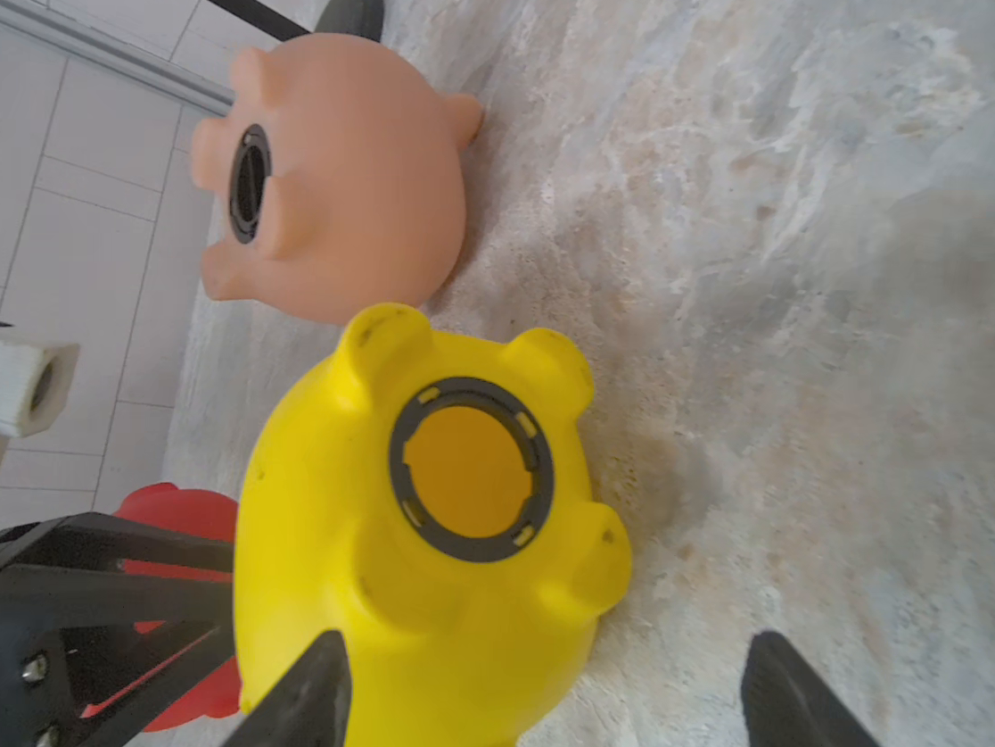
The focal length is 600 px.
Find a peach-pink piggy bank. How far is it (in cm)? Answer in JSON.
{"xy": [325, 165], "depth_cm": 22.3}
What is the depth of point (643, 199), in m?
0.21
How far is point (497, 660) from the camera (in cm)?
14.4
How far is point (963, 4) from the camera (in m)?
0.15
